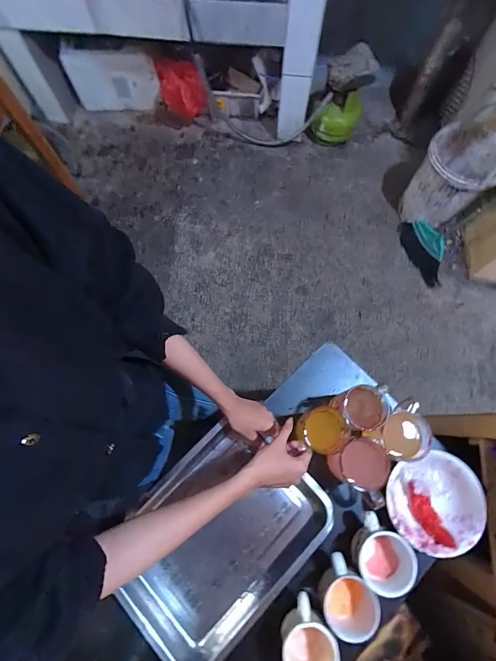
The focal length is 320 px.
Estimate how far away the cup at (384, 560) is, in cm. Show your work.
Opposite edges: (354, 535), (413, 587)
Real span ≈ 12.9 cm
Span in pixels = sqrt((413 - 354)^2 + (587 - 535)^2) = 79 px
Distance from the camera = focal length * real span / span in pixels = 320 * 12.9 / 79 = 52.3 cm
